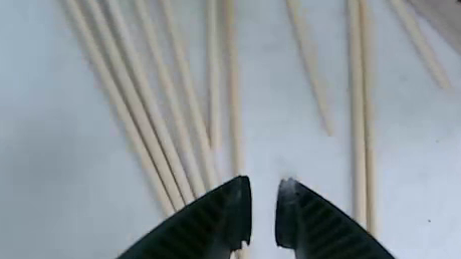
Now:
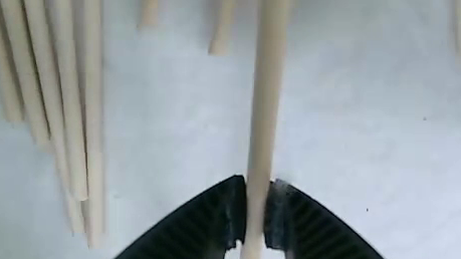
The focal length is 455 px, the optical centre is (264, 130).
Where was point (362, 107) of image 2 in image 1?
[392, 150]
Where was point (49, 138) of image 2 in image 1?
hidden
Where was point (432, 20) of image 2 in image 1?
[414, 77]
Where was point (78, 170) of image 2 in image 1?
hidden
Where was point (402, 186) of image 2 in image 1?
[446, 196]
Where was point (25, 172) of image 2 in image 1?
out of view
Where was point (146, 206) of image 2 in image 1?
out of view
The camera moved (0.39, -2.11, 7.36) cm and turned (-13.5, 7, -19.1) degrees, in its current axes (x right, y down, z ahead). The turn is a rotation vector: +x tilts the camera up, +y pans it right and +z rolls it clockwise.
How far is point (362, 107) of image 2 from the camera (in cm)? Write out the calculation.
Same point in image 1: (392, 150)
Lens distortion: small
With the camera's turn undone = (392, 150) rotated by (13.5, -7, 19.1) degrees = (340, 76)
Parallax in y = 76 − 107 = -31 px
Pixels from centre = 76 − 130 = -54 px
Depth = (focal length × move down − pixels from centre × move ahead) / parallax = (455 × (-2.11) − (-54) × 7.36) / (-31) = (-960.05 − (-397.44)) / (-31) = -562.61 / (-31) = 18.1 cm
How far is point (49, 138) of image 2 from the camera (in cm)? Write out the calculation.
Same point in image 1: hidden, so can't triangulate
Depth ≈ 17.1 cm
